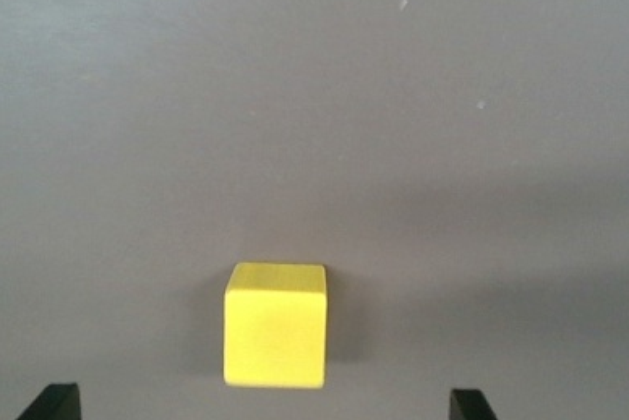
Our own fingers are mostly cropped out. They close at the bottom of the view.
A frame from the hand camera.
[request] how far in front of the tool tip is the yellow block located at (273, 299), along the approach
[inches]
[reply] 5.2
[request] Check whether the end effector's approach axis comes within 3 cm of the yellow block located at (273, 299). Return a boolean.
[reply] true
